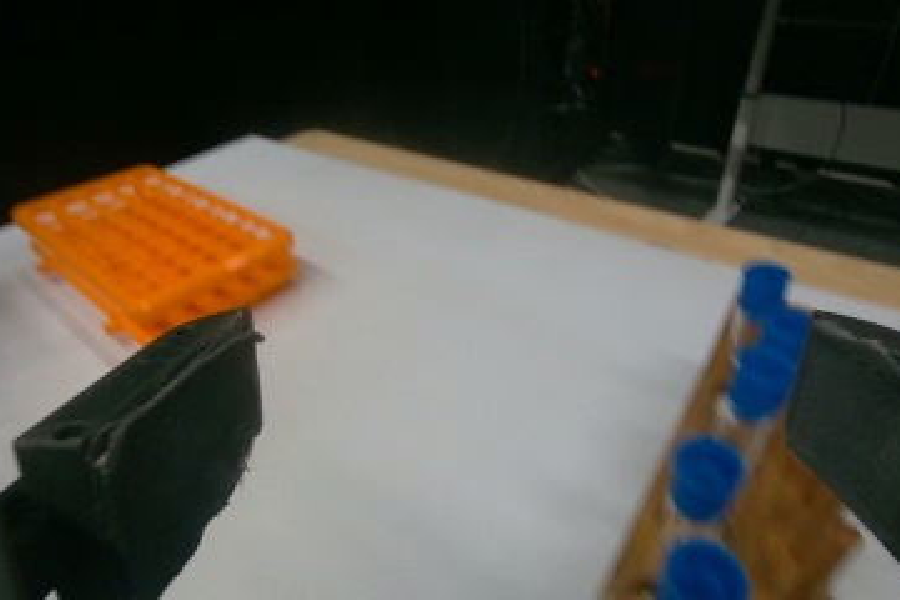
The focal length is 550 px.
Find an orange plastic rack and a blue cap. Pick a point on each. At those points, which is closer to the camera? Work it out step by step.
Orange plastic rack: pixel (168, 253), depth ≈ 39.2 cm
Blue cap: pixel (708, 463), depth ≈ 13.5 cm
Compare the depths: 13.5 < 39.2
Closer: blue cap
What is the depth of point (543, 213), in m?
0.549
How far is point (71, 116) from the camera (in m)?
0.933
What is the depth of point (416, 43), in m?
1.607
